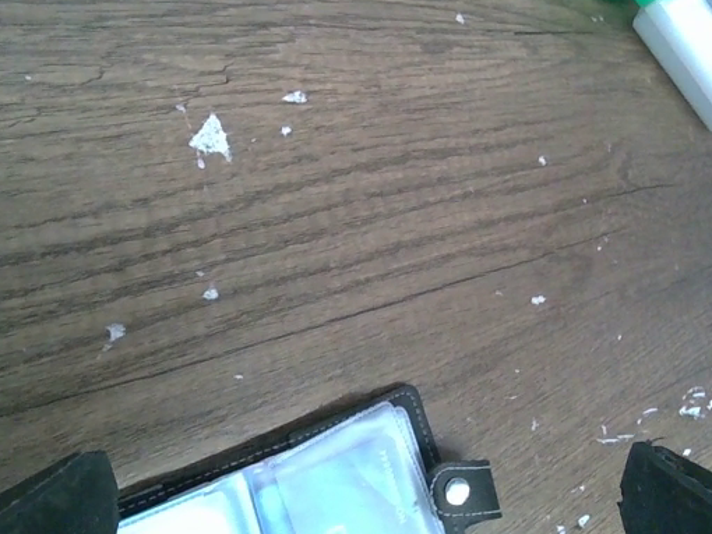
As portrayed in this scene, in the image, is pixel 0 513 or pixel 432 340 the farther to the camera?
pixel 432 340

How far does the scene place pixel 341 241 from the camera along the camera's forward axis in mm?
221

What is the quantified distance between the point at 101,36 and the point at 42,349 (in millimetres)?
110

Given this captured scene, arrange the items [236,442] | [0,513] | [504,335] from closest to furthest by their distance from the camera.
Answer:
[0,513] → [236,442] → [504,335]

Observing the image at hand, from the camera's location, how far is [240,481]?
173mm

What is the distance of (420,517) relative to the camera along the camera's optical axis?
0.637 feet

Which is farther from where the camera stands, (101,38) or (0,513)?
(101,38)

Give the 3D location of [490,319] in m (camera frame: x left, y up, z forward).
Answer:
(-0.062, -0.024, 0.248)

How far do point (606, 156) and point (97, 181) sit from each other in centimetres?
27.4

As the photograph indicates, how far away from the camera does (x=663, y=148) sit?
1.157 feet

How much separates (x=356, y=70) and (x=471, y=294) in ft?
0.370

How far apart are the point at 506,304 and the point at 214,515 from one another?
0.156 metres

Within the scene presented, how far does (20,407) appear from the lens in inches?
6.16

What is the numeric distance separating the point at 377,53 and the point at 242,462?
18.5 cm

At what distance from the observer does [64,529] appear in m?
0.079

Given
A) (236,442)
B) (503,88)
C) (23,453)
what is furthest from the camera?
(503,88)

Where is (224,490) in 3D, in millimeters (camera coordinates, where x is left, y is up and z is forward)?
(41, -70, 169)

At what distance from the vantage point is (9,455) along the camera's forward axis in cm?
15.2

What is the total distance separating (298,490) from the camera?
0.178 m

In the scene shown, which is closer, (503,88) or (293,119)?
(293,119)

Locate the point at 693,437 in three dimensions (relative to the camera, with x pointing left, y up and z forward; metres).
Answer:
(-0.191, -0.096, 0.300)

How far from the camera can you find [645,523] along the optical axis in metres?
0.085

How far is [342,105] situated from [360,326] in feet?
0.314
